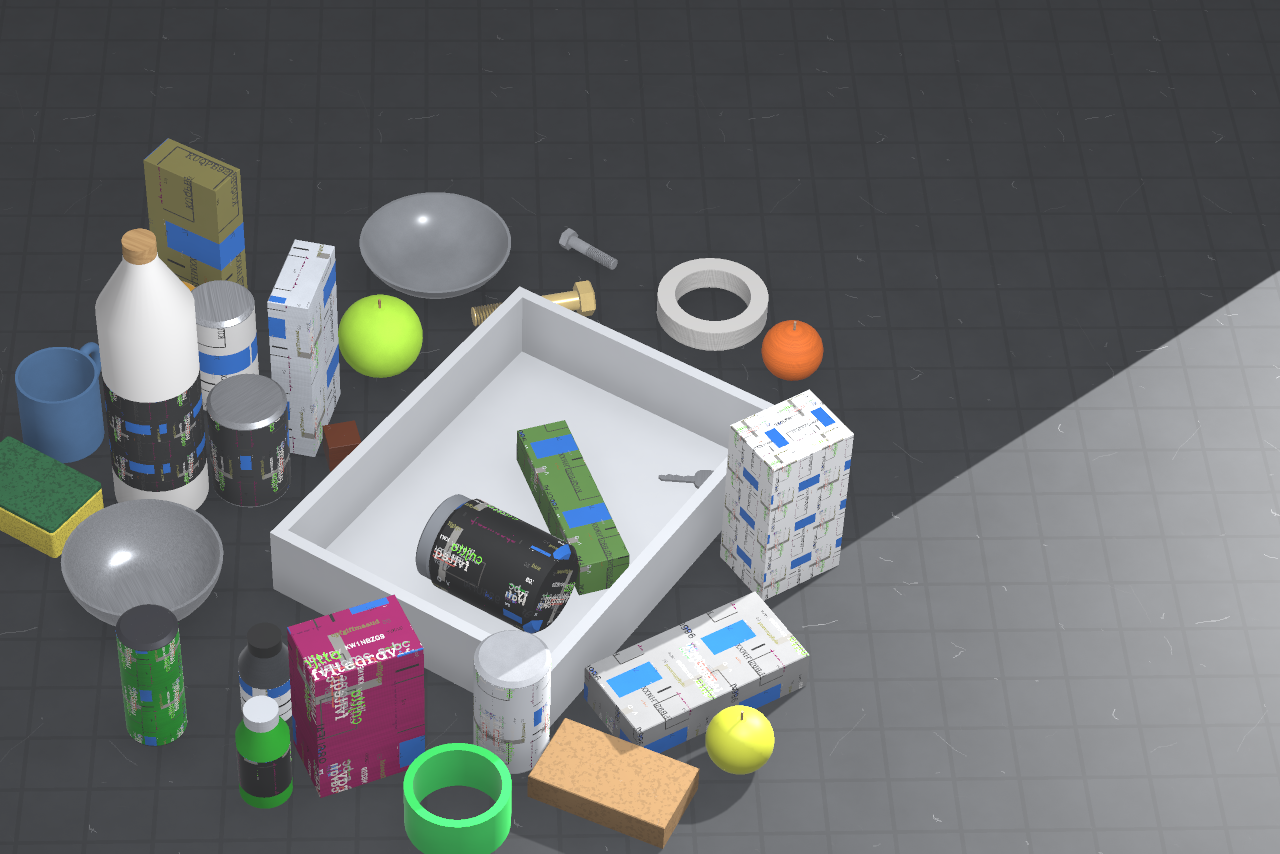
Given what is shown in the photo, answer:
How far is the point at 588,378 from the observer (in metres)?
3.222

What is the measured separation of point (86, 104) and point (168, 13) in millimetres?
175

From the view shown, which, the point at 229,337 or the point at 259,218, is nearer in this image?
the point at 229,337

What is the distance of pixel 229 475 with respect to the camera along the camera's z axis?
120.64 inches

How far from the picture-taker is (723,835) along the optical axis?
2839mm

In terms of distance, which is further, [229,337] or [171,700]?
[229,337]

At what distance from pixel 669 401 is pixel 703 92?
20.07 inches

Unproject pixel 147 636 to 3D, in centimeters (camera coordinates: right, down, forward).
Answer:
(-41.7, 17.7, 279.8)

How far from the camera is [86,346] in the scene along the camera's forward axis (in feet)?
10.302

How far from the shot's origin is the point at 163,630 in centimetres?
280.4

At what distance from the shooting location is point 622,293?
130.88 inches

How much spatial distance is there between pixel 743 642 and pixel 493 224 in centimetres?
61.8

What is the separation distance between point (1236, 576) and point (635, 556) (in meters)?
0.560

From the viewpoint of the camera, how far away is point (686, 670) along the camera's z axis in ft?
9.561

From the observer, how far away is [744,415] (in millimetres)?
3126

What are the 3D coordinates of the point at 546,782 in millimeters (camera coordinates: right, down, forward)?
(-80, 305, 2837)
